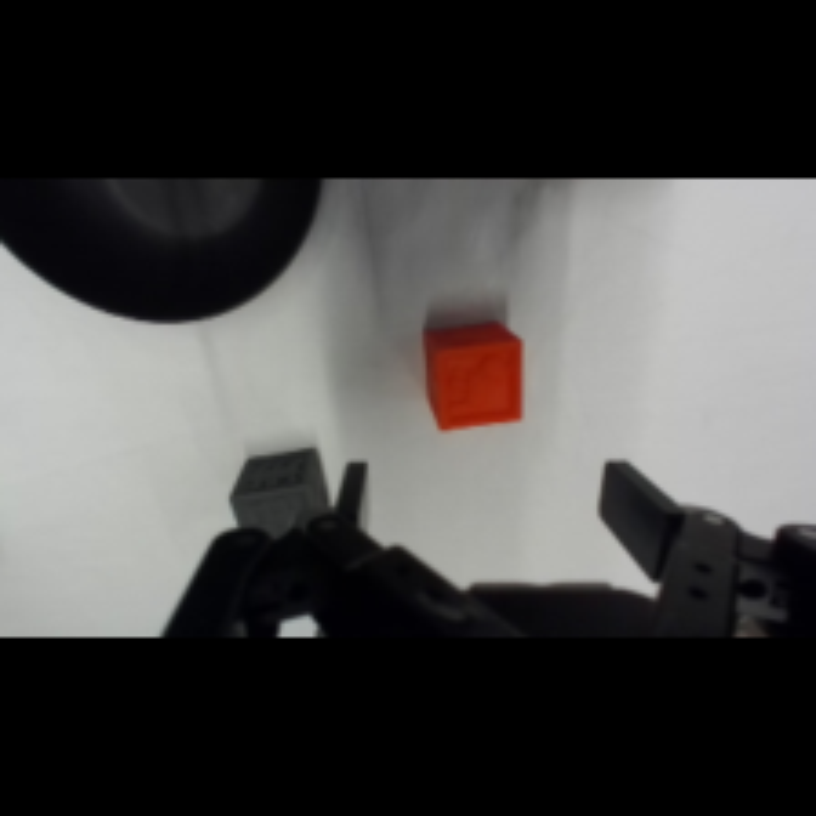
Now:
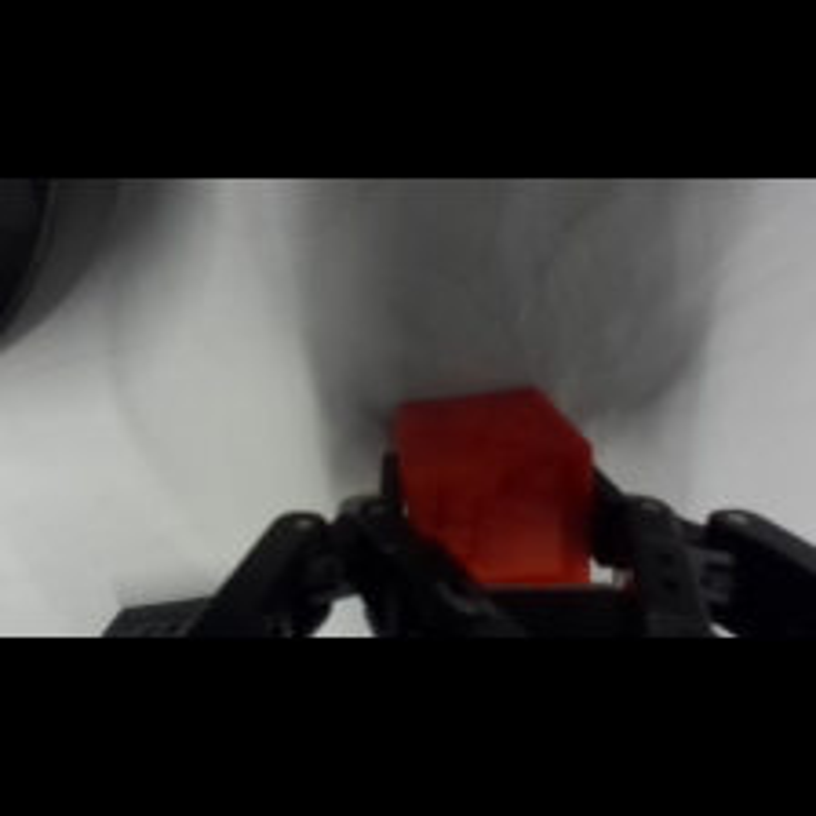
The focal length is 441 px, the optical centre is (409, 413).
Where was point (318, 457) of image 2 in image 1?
[376, 361]
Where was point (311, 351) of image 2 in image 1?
[377, 300]
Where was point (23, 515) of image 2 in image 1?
[197, 396]
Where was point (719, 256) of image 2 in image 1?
[585, 255]
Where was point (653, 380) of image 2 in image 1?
[555, 319]
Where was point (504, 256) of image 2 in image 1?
[480, 252]
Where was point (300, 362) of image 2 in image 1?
[370, 306]
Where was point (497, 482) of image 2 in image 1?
[477, 357]
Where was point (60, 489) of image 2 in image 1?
[222, 380]
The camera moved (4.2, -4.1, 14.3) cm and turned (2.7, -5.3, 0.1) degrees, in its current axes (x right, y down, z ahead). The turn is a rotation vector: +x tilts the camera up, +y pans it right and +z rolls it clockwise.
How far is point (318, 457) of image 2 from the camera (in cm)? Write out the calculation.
In image 1: (376, 361)
Lens distortion: small
With the camera's turn undone = (376, 361) rotated by (-2.7, 5.3, -0.1) degrees = (417, 382)
Shift in x = 417 - 318 = 99 px
Pixels from centre = 417 - 409 = 8 px
Depth = (focal length * move right - pixels from centre * move ahead) / shift = (441 * 4.2 - 8 * 14.3) / 99 = (1852.2 - 114.4) / 99 = 1737.8 / 99 = 17.6 cm
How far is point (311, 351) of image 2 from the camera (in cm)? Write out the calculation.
In image 1: (377, 300)
Lens distortion: small
With the camera's turn undone = (377, 300) rotated by (-2.7, 5.3, -0.1) degrees = (418, 322)
Shift in x = 418 - 311 = 107 px
Pixels from centre = 418 - 409 = 9 px
Depth = (focal length * move right - pixels from centre * move ahead) / shift = (441 * 4.2 - 9 * 14.3) / 107 = (1852.2 - 128.7) / 107 = 1723.5 / 107 = 16.1 cm
